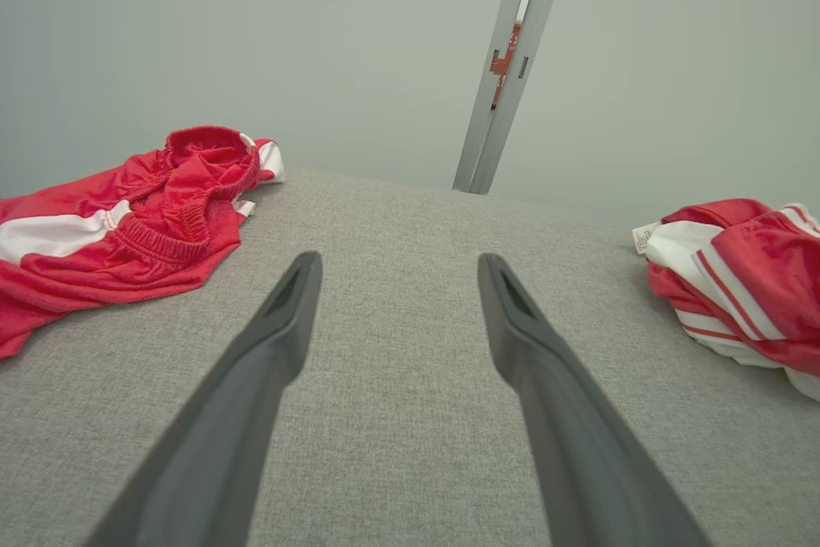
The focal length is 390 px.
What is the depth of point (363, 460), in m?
0.184
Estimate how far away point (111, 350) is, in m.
0.211
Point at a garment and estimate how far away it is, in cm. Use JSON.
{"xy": [782, 286], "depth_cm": 23.2}
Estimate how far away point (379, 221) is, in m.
0.362
